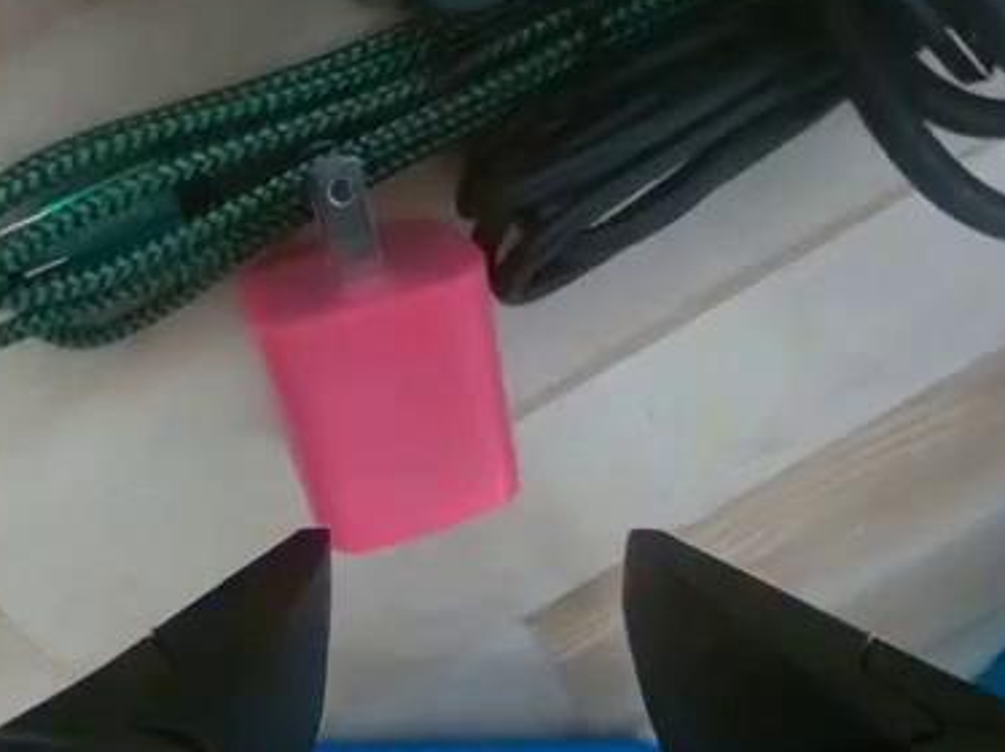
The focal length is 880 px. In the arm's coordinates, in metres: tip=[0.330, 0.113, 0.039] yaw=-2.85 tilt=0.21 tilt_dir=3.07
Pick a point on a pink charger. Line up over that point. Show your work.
Pink charger: at (380, 393)
Spot straight below the gripper: (445, 487)
Offset right in the image ≈ -0.010 m
Offset up in the image ≈ 0.016 m
Image right, in the arm's axes = (cos(yaw), sin(yaw)) = (cos(-2.85), sin(-2.85)) = (-0.958, -0.287)
Image up, in the arm's axes = (-sin(yaw), cos(yaw)) = (0.287, -0.958)
Move = offset right × image right + offset up × image up = -0.010 × (-0.958, -0.287) + 0.016 × (0.287, -0.958) = (0.014, -0.012) m
New position = tip + move = (0.330, 0.113) + (0.014, -0.012) = (0.344, 0.101) m
Length of the move = √(0.014² + (-0.012)²) = 0.018 m
Already lined up (within 0.02 m)? 0.018 < 0.02, so yes
